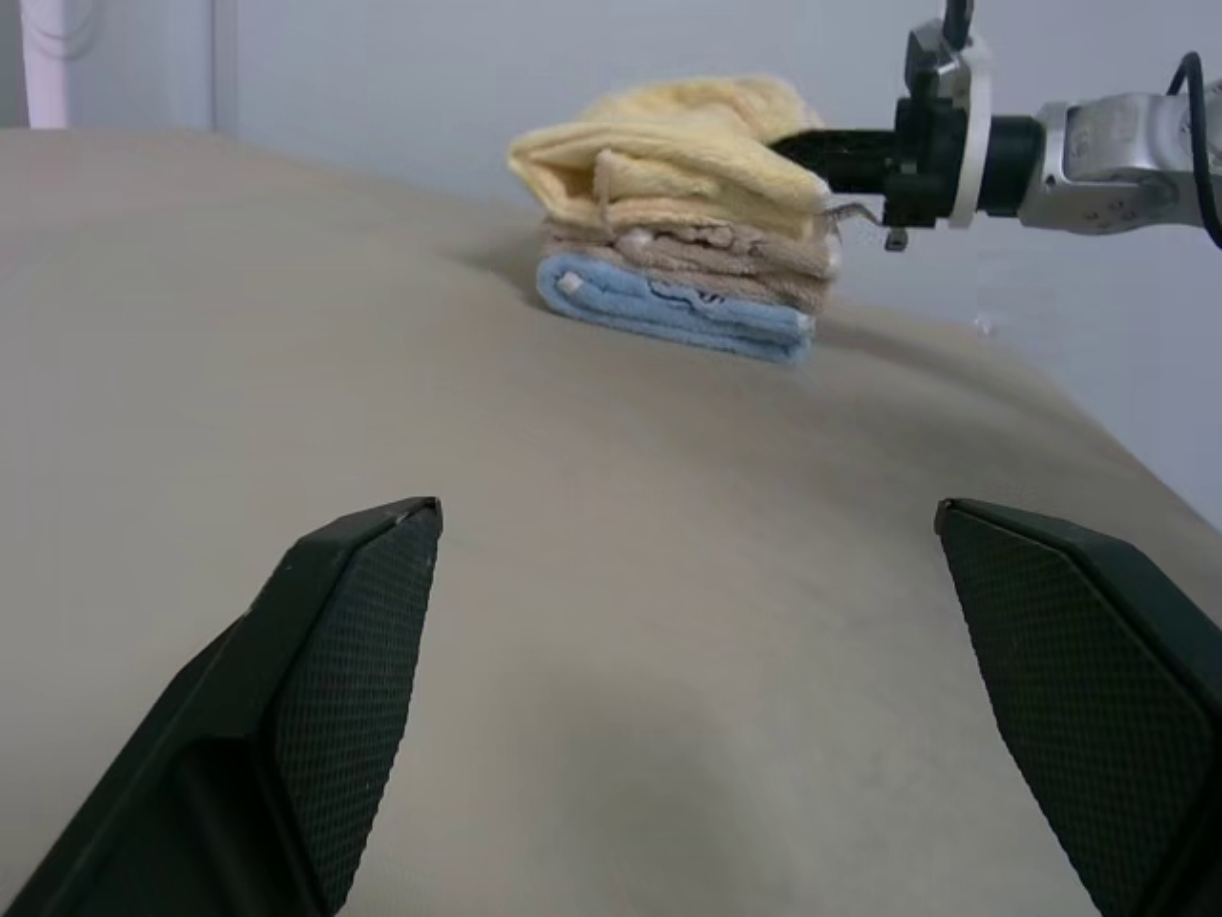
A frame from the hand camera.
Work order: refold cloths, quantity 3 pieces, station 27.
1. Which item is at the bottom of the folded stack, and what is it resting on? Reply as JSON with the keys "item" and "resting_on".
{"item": "blue towel", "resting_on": "beige surface"}
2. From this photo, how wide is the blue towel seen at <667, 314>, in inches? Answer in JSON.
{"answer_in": 1.1}
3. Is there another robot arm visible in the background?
Yes, at the upper right.
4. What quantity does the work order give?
3 pieces
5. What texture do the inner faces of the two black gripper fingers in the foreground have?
They have a fine grid-like texture of small raised bumps.
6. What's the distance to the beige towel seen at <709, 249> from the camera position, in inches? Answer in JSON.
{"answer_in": 15.1}
